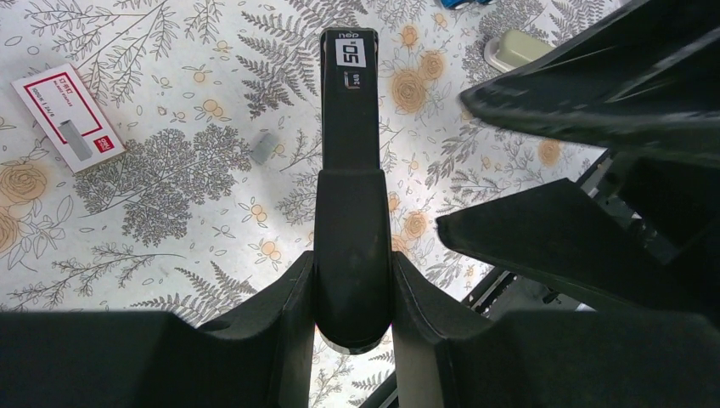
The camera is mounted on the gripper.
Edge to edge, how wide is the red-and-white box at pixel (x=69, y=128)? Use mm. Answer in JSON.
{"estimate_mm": 38}
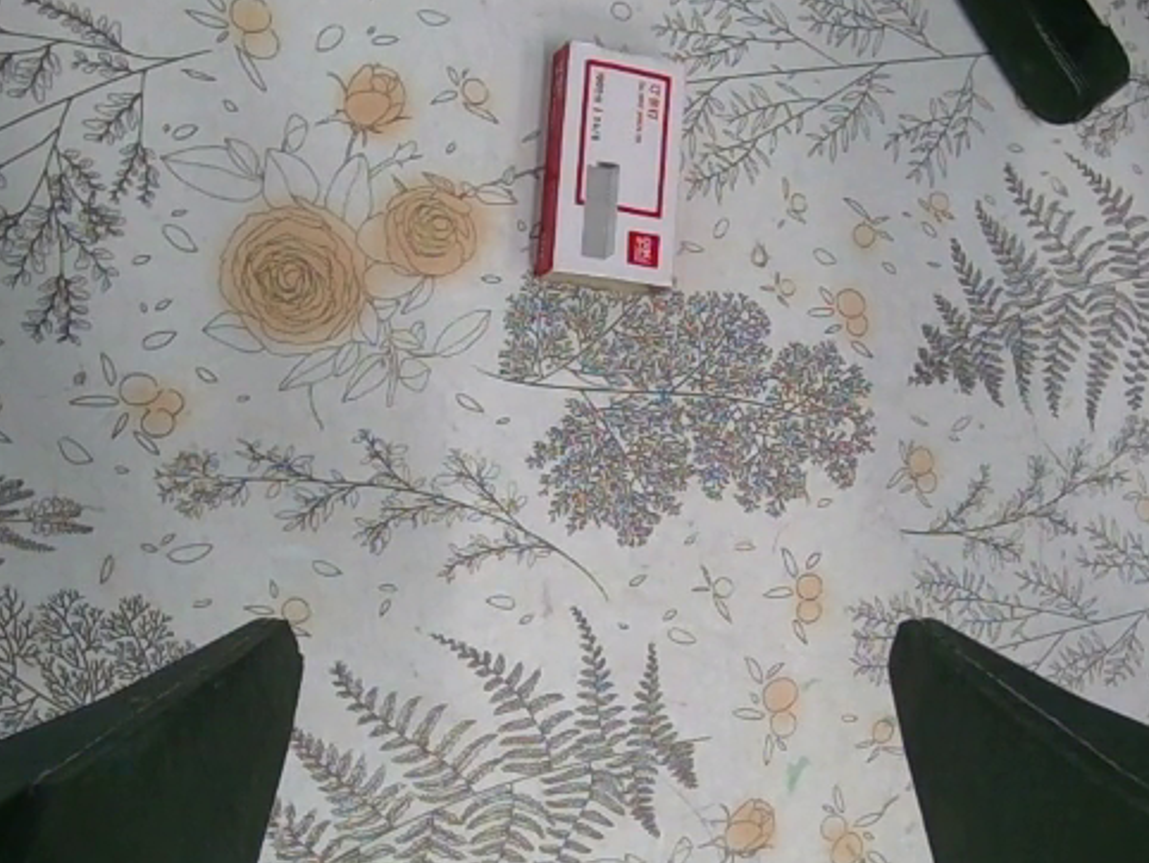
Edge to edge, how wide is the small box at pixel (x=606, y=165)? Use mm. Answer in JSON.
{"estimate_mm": 40}
